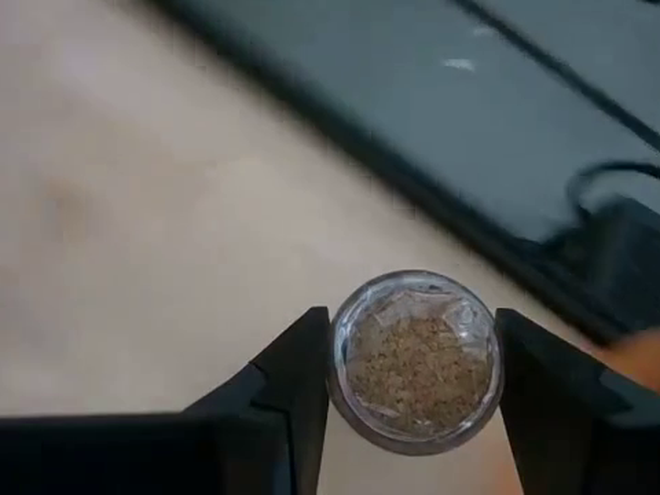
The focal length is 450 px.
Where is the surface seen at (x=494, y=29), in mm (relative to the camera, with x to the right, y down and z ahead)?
(542, -719, 1415)

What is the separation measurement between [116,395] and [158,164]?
12.8 centimetres

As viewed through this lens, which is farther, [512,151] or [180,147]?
[512,151]

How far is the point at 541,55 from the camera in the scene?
1406 mm

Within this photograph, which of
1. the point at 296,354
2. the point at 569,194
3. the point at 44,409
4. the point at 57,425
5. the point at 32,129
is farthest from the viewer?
the point at 569,194

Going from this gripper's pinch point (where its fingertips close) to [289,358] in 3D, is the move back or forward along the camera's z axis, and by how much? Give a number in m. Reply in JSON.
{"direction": "back", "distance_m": 0.030}

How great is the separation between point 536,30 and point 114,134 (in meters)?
1.58

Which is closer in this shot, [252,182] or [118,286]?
[118,286]

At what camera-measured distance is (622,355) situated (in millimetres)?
224

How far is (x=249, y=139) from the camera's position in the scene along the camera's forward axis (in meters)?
0.28

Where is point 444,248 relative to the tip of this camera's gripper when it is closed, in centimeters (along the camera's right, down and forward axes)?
(5.0, -1.9, 16.5)

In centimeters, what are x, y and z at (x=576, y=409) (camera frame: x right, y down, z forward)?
(3.6, 2.4, 6.1)

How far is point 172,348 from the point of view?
9.54 inches

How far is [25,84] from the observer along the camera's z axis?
0.28 m

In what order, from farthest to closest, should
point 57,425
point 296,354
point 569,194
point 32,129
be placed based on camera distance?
point 569,194
point 32,129
point 296,354
point 57,425

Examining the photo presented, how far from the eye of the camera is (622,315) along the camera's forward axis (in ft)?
0.83

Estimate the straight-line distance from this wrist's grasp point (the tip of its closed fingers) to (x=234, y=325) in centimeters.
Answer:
16.1

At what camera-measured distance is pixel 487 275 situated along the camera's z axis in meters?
0.27

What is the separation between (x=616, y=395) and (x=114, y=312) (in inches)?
9.49

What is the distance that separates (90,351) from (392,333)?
0.20m

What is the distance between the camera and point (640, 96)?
1.41 metres

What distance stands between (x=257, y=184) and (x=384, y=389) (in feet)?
0.66

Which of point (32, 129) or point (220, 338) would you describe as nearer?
point (220, 338)

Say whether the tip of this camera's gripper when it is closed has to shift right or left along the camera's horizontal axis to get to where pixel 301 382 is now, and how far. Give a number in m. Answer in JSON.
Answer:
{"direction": "left", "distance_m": 0.026}

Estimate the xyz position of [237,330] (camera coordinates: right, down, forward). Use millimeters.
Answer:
(-50, 45, 248)

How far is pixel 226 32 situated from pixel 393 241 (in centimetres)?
16.5

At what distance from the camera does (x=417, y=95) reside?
4.275 ft
